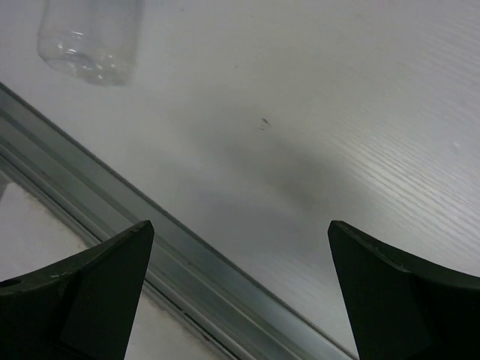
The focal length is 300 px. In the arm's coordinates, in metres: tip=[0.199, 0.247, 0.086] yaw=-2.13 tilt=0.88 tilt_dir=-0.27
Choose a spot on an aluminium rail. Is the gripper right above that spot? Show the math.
Aluminium rail: at (174, 241)
Spot straight below the gripper: (279, 209)
Offset right in the image ≈ -0.101 m
Offset up in the image ≈ -0.033 m
Image right, in the arm's axes = (cos(yaw), sin(yaw)) = (cos(-2.13), sin(-2.13)) = (-0.531, -0.848)
Image up, in the arm's axes = (-sin(yaw), cos(yaw)) = (0.848, -0.531)
Move = offset right × image right + offset up × image up = -0.101 × (-0.531, -0.848) + (-0.033) × (0.848, -0.531) = (0.026, 0.103) m
Target = tip + move = (0.199, 0.247) + (0.026, 0.103) = (0.225, 0.350) m
Length of the move = √(0.026² + 0.103²) = 0.106 m
Lined up (within 0.02 m)? 0.106 ≥ 0.02, so no
